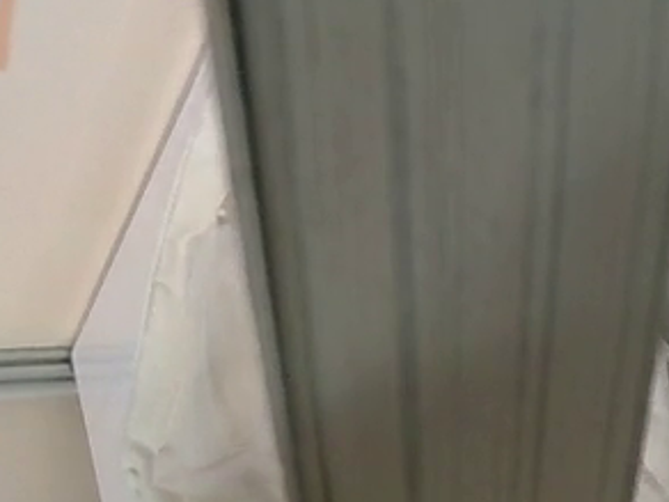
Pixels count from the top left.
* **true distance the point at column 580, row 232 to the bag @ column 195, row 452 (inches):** 19.3
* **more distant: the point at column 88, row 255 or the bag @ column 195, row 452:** point at column 88, row 255
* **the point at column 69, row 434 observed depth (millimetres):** 965
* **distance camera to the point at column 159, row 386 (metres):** 0.556
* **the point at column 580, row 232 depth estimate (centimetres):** 4.5
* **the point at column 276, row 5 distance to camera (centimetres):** 4.2
